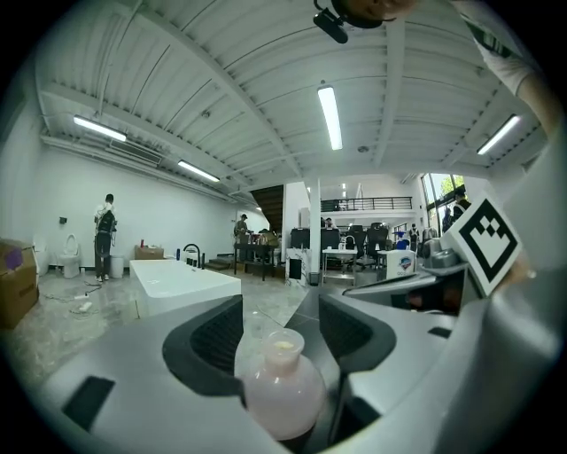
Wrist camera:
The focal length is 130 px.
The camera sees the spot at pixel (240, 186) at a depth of 15.0 ft.
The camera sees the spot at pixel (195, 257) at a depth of 5.1 ft.
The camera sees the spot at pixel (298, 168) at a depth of 11.0 ft.
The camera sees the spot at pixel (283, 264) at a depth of 12.2 ft.
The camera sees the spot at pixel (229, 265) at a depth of 14.4 ft.
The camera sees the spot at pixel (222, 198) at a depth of 16.0 ft.
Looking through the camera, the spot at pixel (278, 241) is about 13.9 ft away.
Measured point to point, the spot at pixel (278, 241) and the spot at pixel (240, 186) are 7.9 ft apart.
